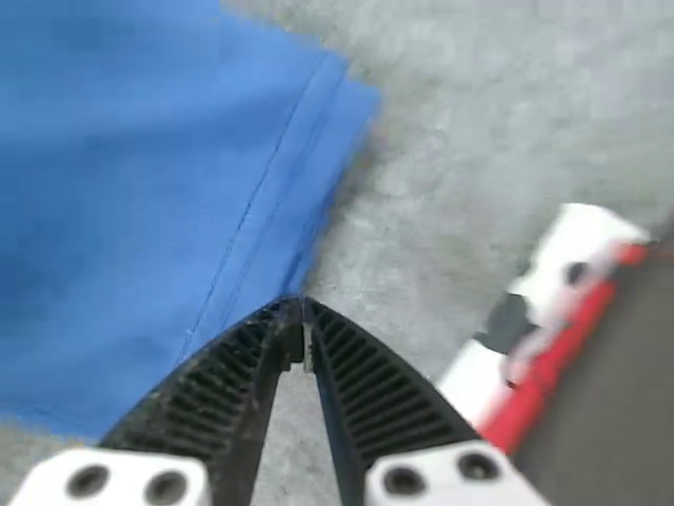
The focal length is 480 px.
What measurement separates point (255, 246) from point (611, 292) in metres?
0.111

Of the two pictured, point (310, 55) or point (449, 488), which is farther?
point (310, 55)

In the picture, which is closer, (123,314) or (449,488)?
(449,488)

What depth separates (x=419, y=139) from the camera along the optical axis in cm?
16.0

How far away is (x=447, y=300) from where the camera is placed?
0.584 feet

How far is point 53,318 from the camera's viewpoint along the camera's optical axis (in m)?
0.154

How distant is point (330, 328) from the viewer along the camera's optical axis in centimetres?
11.9

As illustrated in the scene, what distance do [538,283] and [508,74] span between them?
6.9 centimetres

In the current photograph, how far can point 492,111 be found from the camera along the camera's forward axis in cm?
15.8

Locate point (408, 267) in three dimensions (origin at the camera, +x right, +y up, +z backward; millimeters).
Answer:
(28, -7, -173)

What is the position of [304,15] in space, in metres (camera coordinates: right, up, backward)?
(-0.008, 0.071, -0.147)

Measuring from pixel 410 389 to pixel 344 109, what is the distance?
90 mm

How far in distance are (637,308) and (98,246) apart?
16.5cm

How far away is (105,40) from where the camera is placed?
5.54 inches

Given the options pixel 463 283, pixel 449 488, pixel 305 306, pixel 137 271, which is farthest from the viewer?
pixel 463 283

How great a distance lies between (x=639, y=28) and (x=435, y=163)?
0.249 feet

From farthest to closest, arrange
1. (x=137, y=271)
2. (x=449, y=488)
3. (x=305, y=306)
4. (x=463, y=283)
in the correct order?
(x=463, y=283), (x=137, y=271), (x=305, y=306), (x=449, y=488)

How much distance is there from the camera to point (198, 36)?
0.142m

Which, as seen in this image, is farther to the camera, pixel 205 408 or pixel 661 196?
pixel 661 196

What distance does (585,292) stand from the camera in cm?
16.0

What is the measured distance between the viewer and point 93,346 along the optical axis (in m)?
0.158

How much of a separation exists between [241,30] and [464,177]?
8.6 cm

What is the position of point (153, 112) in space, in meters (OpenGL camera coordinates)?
(-0.053, 0.041, -0.145)
